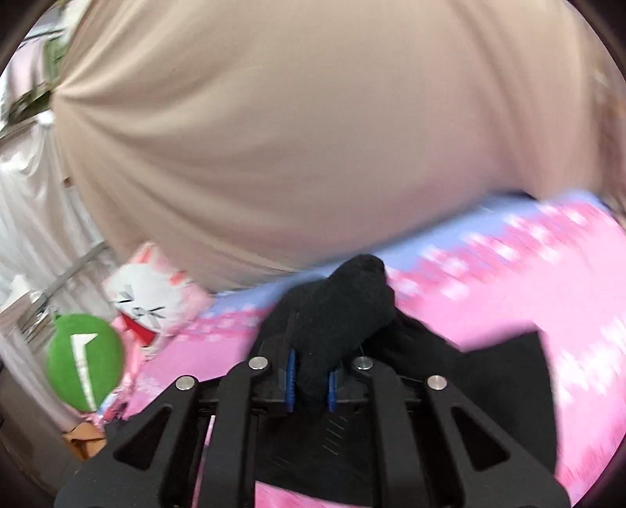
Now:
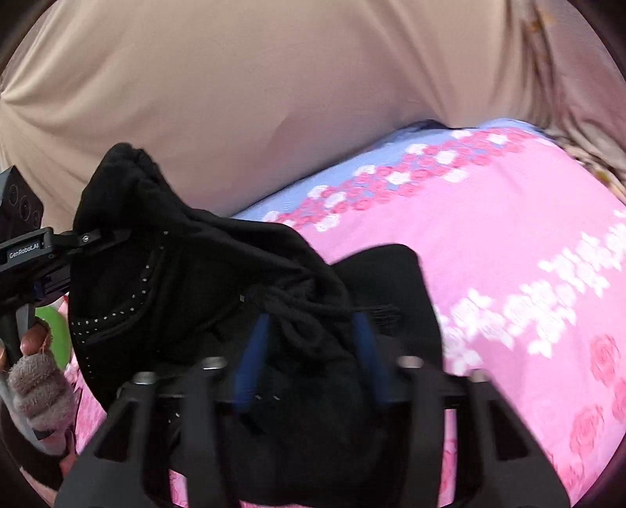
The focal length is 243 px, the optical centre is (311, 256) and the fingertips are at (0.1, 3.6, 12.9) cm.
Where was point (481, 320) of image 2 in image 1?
[569, 378]
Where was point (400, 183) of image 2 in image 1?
[510, 258]
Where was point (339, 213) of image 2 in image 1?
[463, 282]
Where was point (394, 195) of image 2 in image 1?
[506, 270]
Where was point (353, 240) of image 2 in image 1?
[485, 312]
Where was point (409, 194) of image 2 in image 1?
[519, 270]
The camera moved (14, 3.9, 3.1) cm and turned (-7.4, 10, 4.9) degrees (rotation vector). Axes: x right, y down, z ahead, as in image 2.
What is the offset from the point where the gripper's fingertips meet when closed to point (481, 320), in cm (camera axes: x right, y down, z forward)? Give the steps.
In image 1: (569, 378)
Lens distortion: too large to triangulate
Depth ~ 13.6 cm
Right of the camera ~ 12.1 cm
Down from the camera ~ 4.5 cm
Offset = (right, down, depth) - fingertips = (12.1, 4.5, 13.6) - (0.1, 3.6, 12.9) = (12.0, 0.9, 0.7) cm
Between the fingers? no
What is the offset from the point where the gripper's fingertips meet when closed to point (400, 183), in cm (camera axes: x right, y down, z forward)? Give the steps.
In image 1: (510, 258)
Lens distortion: too large to triangulate
Depth ~ 31.3 cm
Right of the camera ~ 12.6 cm
Down from the camera ~ -10.2 cm
Offset = (right, down, depth) - fingertips = (12.6, -10.2, 31.3) - (0.1, 3.6, 12.9) = (12.5, -13.8, 18.4) cm
Between the fingers? no
